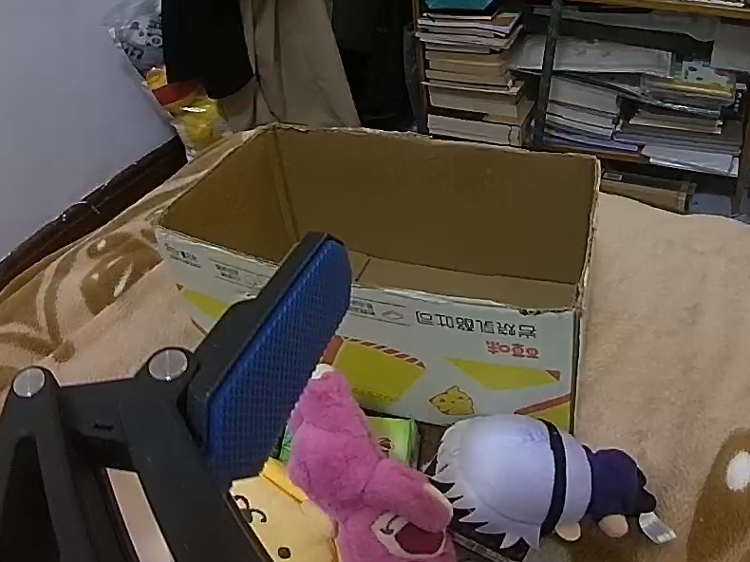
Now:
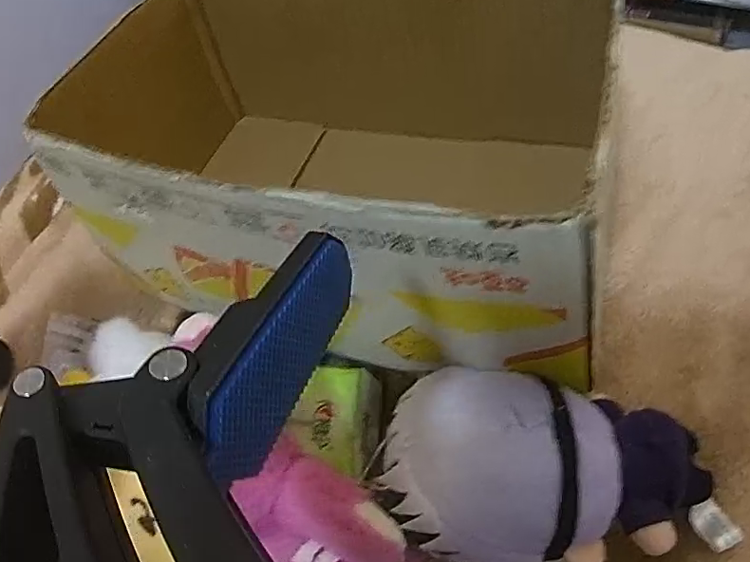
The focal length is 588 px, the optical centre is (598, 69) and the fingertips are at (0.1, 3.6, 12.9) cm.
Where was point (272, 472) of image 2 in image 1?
[365, 463]
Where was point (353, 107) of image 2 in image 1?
[393, 241]
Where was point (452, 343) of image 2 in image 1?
[481, 398]
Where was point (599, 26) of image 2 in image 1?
[585, 198]
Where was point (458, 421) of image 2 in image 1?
[490, 436]
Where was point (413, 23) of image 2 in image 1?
[453, 189]
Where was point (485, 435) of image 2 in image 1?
[508, 443]
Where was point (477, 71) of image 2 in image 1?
[495, 225]
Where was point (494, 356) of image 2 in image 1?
[508, 408]
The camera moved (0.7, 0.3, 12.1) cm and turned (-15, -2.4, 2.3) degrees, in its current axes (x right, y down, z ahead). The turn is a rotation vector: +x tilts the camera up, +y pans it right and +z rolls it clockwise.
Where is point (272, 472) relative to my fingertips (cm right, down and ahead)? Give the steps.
Match in image 1: (365, 463)
Lens distortion: noticeable, but triangulation still works here
Corrected for the turn = (365, 463) rotated by (15, 2.4, -2.3) degrees = (431, 273)
Shift in y = 273 - 472 = -199 px
Pixels from centre = 273 - 69 = 204 px
Depth = (focal length · move down - pixels from centre · move ahead) / shift = (588 · 0.3 - 204 · 12.1) / (-199) = (176.4 - 2468.4) / (-199) = -2292 / (-199) = 11.5 cm
Right of the camera ≈ -9.0 cm
Down from the camera ≈ 11.2 cm
From the fingertips = (right, down, depth) - fingertips = (-9.0, 11.2, 11.5) - (0.1, 3.6, 12.9) = (-9.1, 7.6, -1.4) cm
Would the fingertips close on that exact spot? no
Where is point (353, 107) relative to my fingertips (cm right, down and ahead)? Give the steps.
Match in image 1: (393, 241)
Lens distortion: noticeable, but triangulation still works here
Corrected for the turn = (393, 241) rotated by (15, 2.4, -2.3) degrees = (432, 88)
Shift in x = 432 - 353 = 79 px
Pixels from centre = 432 - 598 = -166 px
Depth = (focal length · move right - pixels from centre · move ahead) / shift = (588 · 0.7 - (-166) · 12.1) / 79 = (411.6 - (-2008.6)) / 79 = 2420.2 / 79 = 30.6 cm
Right of the camera ≈ -13.6 cm
Down from the camera ≈ 2.1 cm
From the fingertips = (right, down, depth) - fingertips = (-13.6, 2.1, 30.6) - (0.1, 3.6, 12.9) = (-13.7, -1.5, 17.7) cm
Would the fingertips close on that exact spot? no
